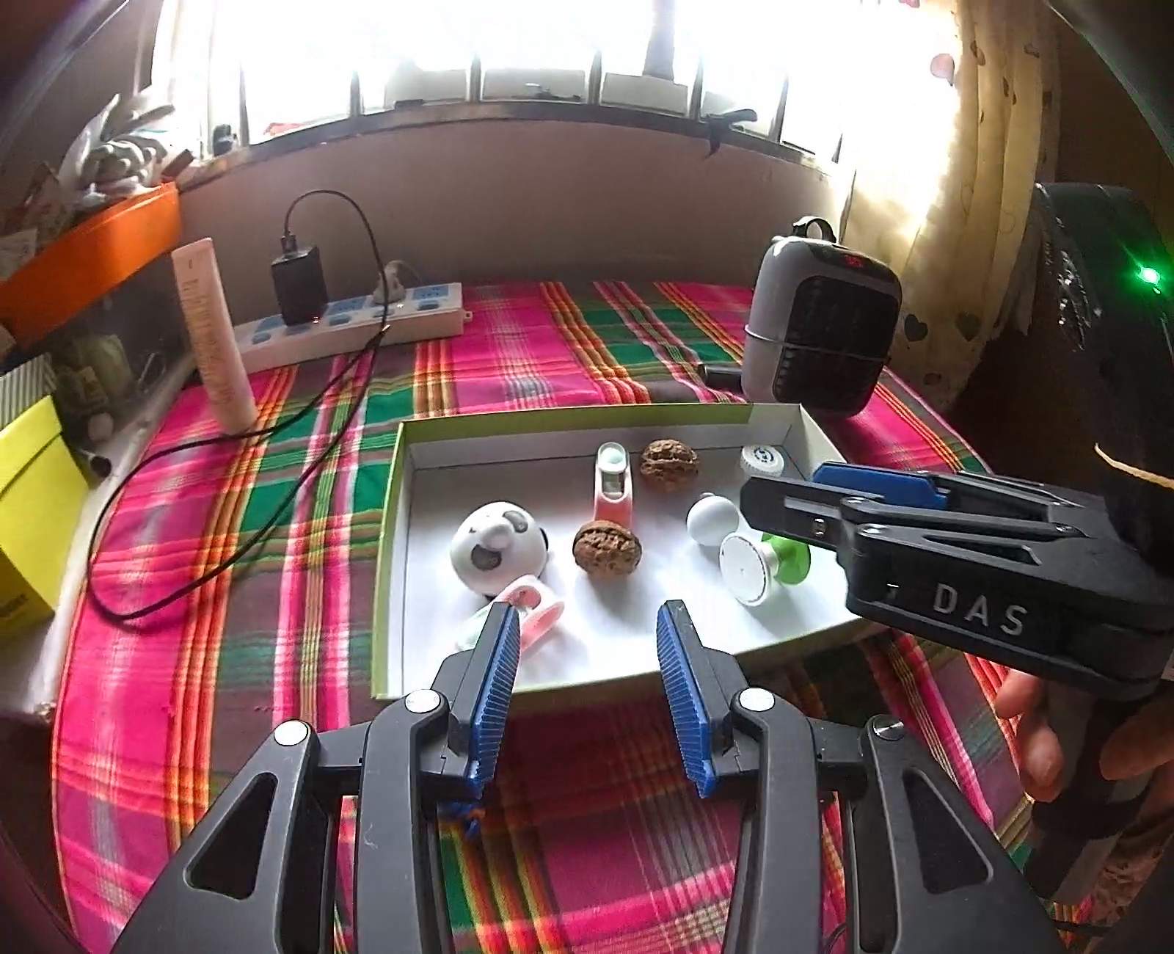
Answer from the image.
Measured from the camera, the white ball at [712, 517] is 209 mm away.
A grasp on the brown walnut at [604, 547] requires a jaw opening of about 30 mm.
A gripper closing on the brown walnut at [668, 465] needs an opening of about 30 mm.
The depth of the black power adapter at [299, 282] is 304 mm.
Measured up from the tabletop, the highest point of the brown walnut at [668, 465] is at 30 mm.
